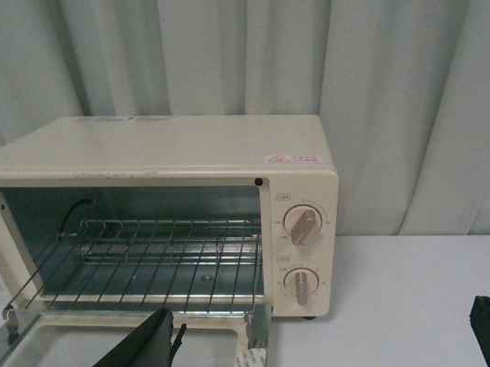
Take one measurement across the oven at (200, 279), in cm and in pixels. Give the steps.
Actual size ≈ 34.4 cm
Endpoints: (3, 279), (329, 279)
Apparent size = 329 - 3 = 326 px
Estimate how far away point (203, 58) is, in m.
0.45
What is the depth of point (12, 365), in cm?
37.1
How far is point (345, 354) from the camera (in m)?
0.40
